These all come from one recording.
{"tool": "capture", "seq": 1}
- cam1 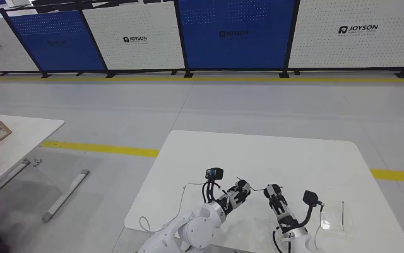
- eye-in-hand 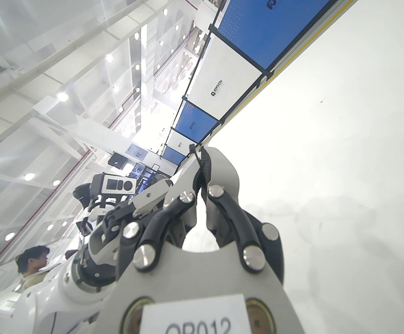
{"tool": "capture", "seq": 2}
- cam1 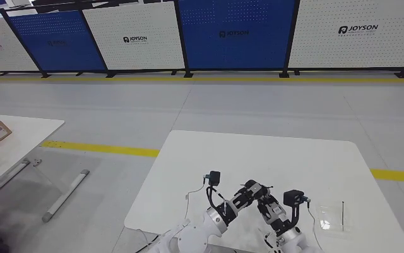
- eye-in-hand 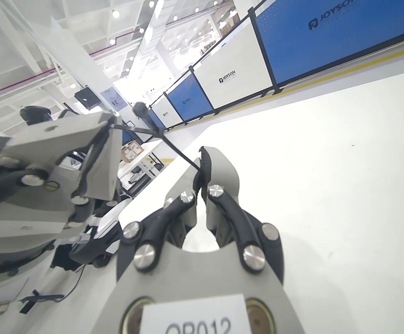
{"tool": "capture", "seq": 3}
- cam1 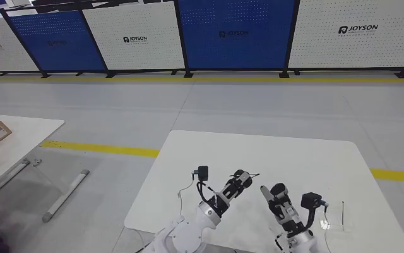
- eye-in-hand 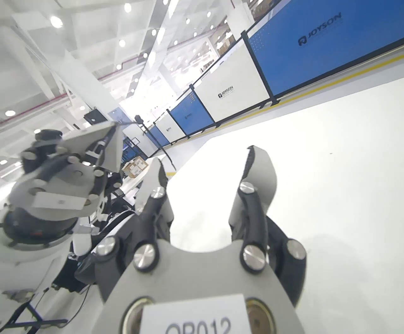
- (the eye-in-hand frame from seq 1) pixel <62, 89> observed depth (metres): 3.00
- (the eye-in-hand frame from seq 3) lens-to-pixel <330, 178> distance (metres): 0.22
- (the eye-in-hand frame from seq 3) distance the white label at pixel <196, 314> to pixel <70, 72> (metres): 4.78
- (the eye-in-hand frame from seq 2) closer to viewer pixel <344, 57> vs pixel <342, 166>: pixel <342, 166>
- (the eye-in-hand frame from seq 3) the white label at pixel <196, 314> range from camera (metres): 0.04
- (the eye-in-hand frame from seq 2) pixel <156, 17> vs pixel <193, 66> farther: pixel <156, 17>
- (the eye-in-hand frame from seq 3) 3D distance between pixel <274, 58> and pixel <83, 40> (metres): 4.35
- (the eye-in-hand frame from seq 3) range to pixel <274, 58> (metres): 1.89
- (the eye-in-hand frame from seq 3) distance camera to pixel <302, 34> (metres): 1.60
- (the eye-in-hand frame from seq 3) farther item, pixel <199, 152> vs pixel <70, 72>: pixel <70, 72>
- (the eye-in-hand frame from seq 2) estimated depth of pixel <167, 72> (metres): 4.90
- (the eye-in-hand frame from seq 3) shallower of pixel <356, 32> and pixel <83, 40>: pixel <356, 32>
